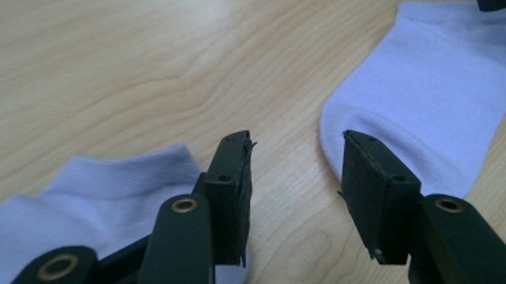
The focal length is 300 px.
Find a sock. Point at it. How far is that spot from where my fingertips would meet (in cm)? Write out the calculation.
Where the fingertips would meet: pixel (291, 158), depth ≈ 11.4 cm
Sock: pixel (427, 94), depth ≈ 17.5 cm
Ahead = object depth − fingertip depth = 17.5 − 11.4 = 6.1 cm
Right of the fingertips ≈ 8.4 cm
Down from the fingertips ≈ -3.3 cm
Distance = √(ahead² + right² + down²) = √(6.1² + 8.4² + (-3.3)²) = 10.9 cm
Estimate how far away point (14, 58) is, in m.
0.178
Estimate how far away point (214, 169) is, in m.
0.078
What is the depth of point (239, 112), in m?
0.166
